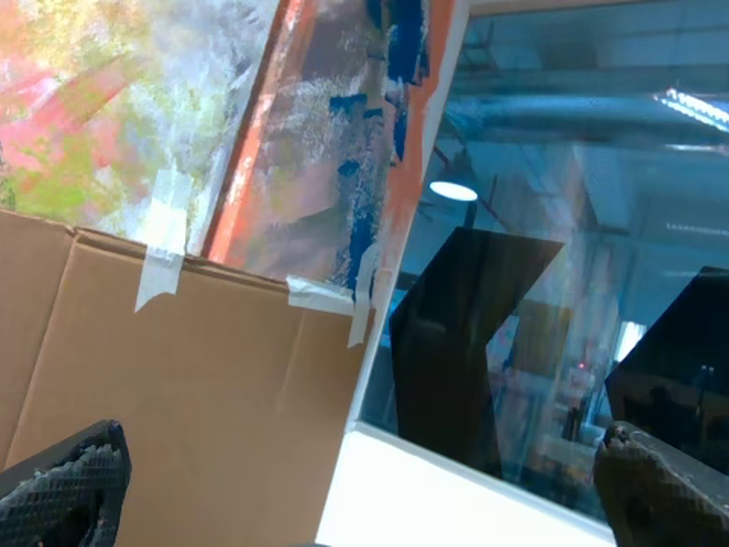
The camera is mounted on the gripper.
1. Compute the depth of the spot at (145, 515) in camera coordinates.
about 0.599 m
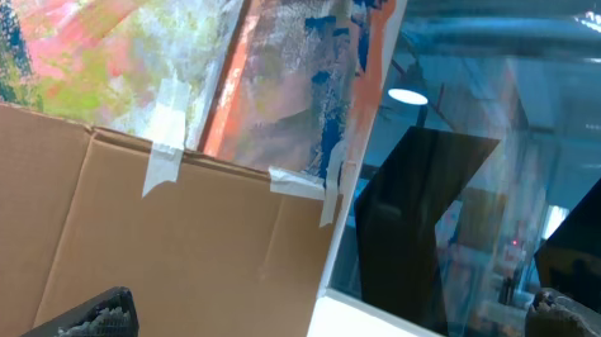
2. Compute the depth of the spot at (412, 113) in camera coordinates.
about 0.925 m
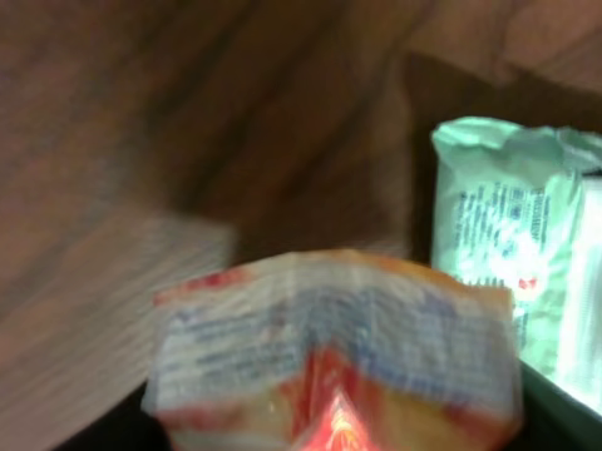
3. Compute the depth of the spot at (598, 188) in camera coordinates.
about 0.110 m
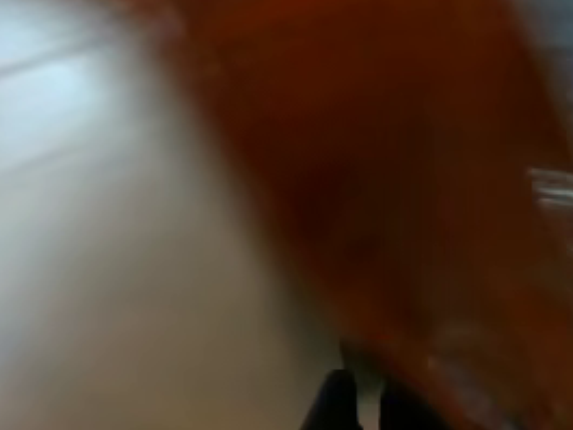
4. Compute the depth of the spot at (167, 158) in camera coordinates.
about 0.080 m
